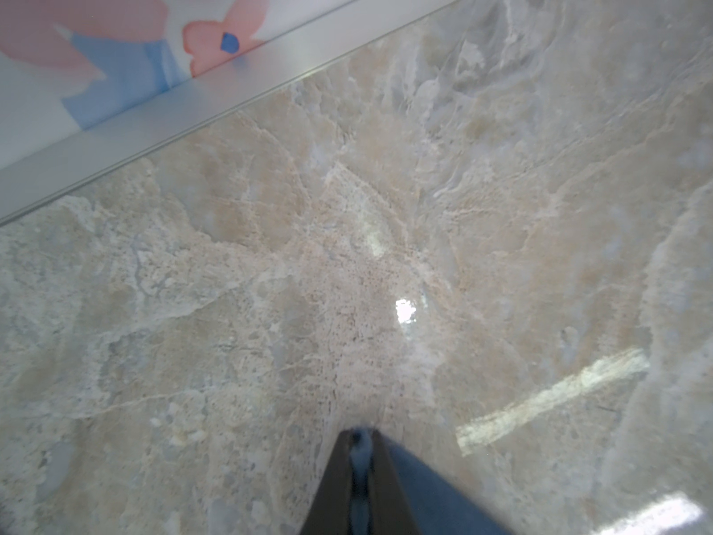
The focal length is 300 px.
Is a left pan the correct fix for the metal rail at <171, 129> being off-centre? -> Yes
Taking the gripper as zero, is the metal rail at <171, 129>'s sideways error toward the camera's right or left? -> Left
